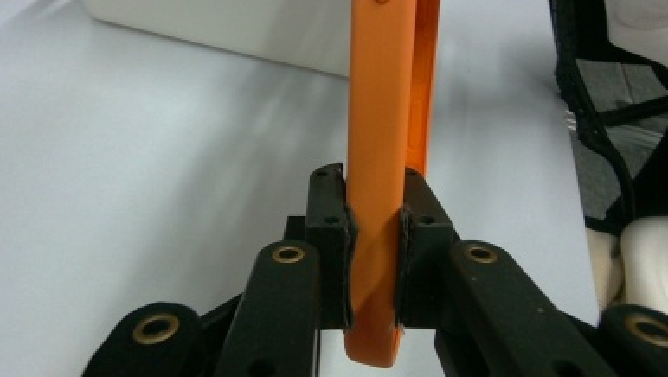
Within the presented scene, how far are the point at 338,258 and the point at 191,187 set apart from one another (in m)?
0.166

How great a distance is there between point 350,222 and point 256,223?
0.137 meters

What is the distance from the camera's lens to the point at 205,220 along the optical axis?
0.209 metres

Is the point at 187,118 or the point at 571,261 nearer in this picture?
the point at 571,261

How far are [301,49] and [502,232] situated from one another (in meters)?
0.185

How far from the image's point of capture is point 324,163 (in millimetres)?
241

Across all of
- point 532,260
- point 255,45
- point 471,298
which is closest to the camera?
point 471,298

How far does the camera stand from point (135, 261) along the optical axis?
0.627ft

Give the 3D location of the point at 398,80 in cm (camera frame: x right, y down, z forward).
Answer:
(1.3, -2.2, 7.6)

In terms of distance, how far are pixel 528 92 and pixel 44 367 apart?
14.01 inches

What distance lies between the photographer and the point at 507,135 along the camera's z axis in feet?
0.901

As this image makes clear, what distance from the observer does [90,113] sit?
0.804 feet

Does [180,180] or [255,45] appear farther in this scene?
[255,45]

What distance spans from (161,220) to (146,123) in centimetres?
7.8

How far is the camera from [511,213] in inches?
9.25

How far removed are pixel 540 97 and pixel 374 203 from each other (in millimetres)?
284

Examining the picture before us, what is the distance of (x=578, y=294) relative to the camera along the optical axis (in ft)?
0.683

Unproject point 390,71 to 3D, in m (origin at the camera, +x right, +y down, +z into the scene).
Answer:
(0.011, -0.024, 0.076)

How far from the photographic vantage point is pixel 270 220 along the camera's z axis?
0.214 meters

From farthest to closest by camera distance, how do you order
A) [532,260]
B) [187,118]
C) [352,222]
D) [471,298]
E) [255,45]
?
[255,45] > [187,118] > [532,260] > [352,222] > [471,298]

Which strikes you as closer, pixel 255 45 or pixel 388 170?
pixel 388 170

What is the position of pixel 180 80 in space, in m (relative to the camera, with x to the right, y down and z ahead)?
(-0.112, -0.079, 0.272)

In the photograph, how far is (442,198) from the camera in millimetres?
236
